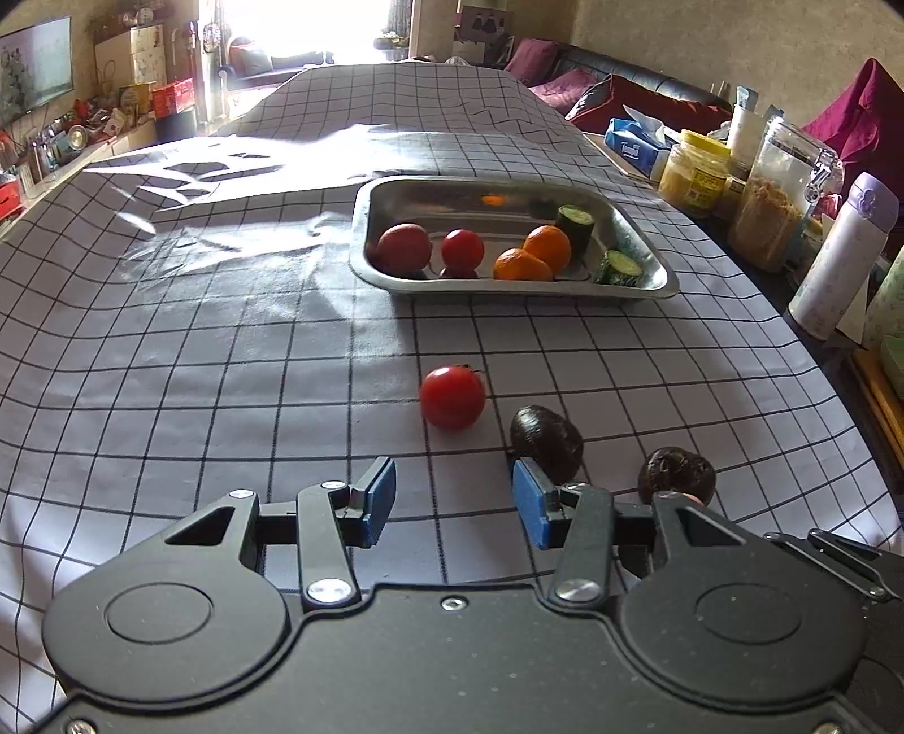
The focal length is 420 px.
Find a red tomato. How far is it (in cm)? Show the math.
Pixel: (452, 397)
Edge pixels: (419, 398), (486, 398)
Span in the image = 486 − 419 = 67 px
Real span ≈ 3.3 cm
Depth = focal length × real span / span in the image = 420 × 3.3 / 67 = 20.7 cm
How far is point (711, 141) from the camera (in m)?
0.42
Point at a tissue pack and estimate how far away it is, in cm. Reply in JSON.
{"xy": [633, 148], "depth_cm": 56.2}
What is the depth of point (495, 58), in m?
3.24
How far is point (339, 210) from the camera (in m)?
0.37
